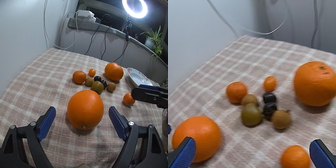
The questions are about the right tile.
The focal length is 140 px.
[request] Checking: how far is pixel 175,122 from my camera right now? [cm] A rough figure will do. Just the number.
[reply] 26
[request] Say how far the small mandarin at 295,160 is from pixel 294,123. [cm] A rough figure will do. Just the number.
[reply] 8
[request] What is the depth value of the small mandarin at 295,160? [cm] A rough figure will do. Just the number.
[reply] 13
